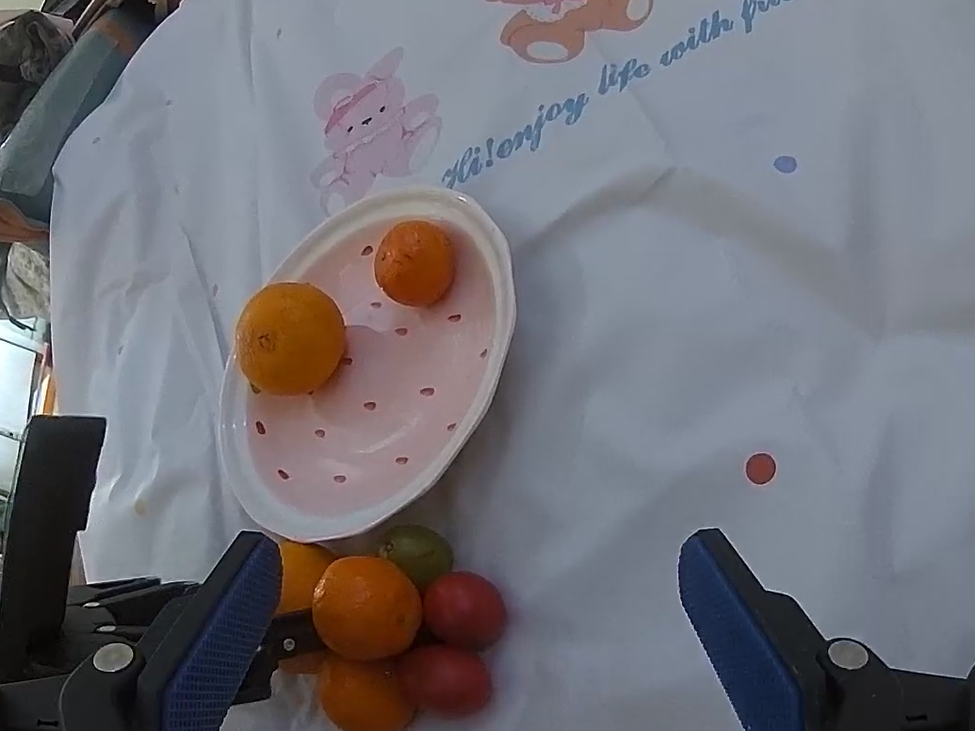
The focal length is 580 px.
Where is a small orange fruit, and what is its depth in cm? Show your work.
Position in the image: (291, 332)
Edges: (290, 282), (290, 394)
Span in pixels = 394 - 282 = 112 px
Physical span: about 6.1 cm
Distance = focal length * physical span / span in pixels = 580 * 6.1 / 112 = 31.6 cm
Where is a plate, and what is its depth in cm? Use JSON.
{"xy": [327, 463], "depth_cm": 30.2}
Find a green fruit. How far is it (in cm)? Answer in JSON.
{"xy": [416, 548], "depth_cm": 23.7}
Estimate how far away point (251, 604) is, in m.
0.099
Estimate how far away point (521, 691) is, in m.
0.202
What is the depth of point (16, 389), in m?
2.050
